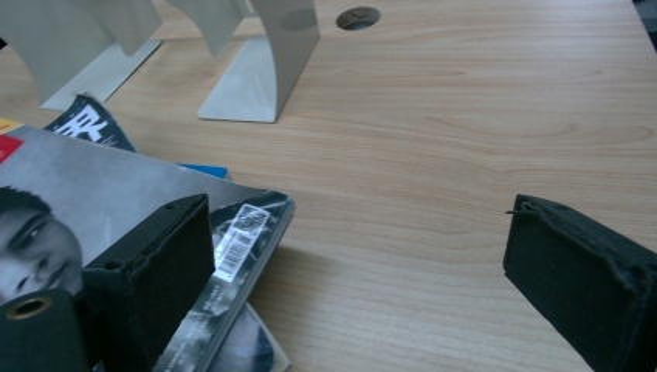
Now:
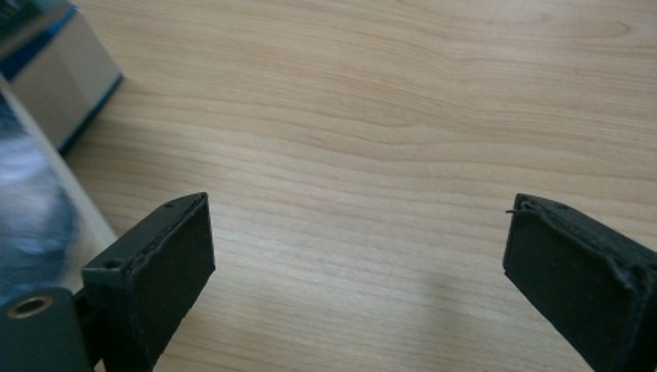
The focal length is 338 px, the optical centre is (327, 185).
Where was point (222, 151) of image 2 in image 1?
[325, 260]
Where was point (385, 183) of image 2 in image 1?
[454, 283]
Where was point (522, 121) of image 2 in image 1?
hidden
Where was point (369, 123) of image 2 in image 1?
[435, 232]
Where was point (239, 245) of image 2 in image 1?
[347, 337]
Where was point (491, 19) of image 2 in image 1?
[527, 133]
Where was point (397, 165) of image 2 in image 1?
[462, 266]
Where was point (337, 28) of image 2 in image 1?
[400, 152]
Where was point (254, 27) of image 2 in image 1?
[336, 155]
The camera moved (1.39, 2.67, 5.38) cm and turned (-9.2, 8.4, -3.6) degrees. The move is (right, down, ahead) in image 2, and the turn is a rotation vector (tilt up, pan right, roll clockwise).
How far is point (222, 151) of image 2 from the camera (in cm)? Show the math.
In image 1: (325, 260)
Lens distortion: small
Corrected for the turn = (325, 260) rotated by (9.2, -8.4, 3.6) degrees = (273, 203)
Parallax in y = 203 - 151 = 52 px
Pixels from centre = 203 - 185 = 18 px
Depth = (focal length · move down - pixels from centre · move ahead) / parallax = (338 · 2.67 - 18 · 5.38) / 52 = (902.46 - 96.84) / 52 = 805.62 / 52 = 15.5 cm
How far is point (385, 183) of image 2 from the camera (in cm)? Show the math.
In image 1: (454, 283)
Lens distortion: small
Corrected for the turn = (454, 283) rotated by (9.2, -8.4, 3.6) degrees = (393, 229)
Parallax in y = 229 - 183 = 46 px
Pixels from centre = 229 - 185 = 44 px
Depth = (focal length · move down - pixels from centre · move ahead) / parallax = (338 · 2.67 - 44 · 5.38) / 46 = (902.46 - 236.72) / 46 = 665.74 / 46 = 14.5 cm
